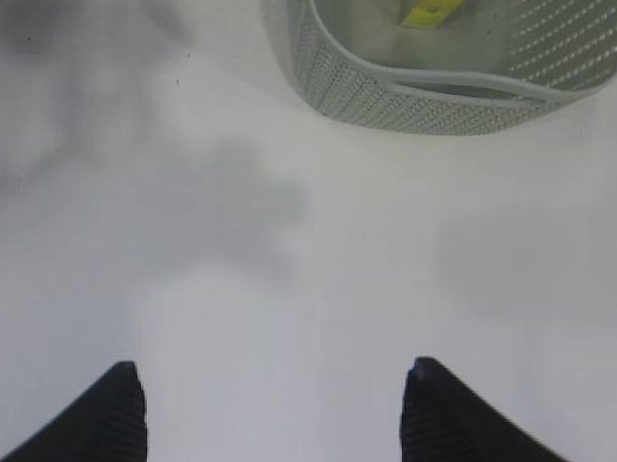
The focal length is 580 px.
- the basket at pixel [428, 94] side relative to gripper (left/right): right
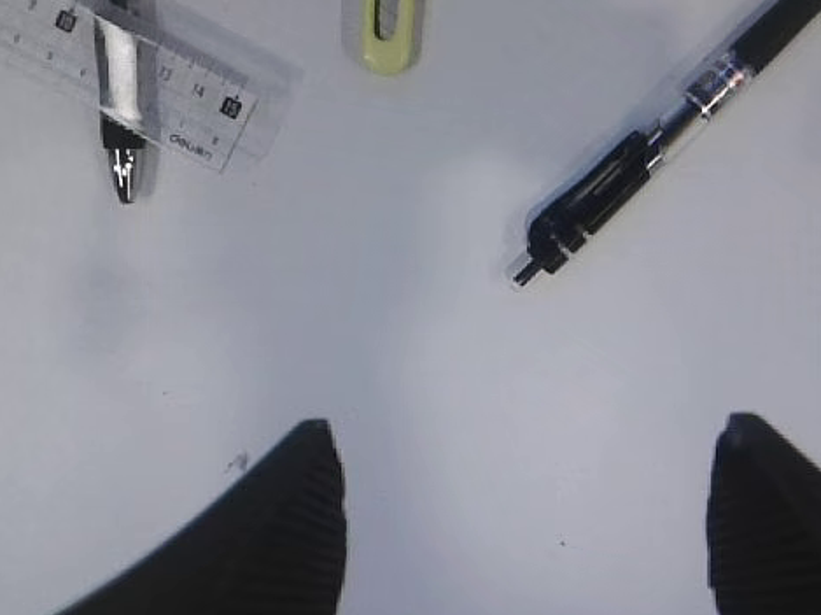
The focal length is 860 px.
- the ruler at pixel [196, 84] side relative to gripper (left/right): left
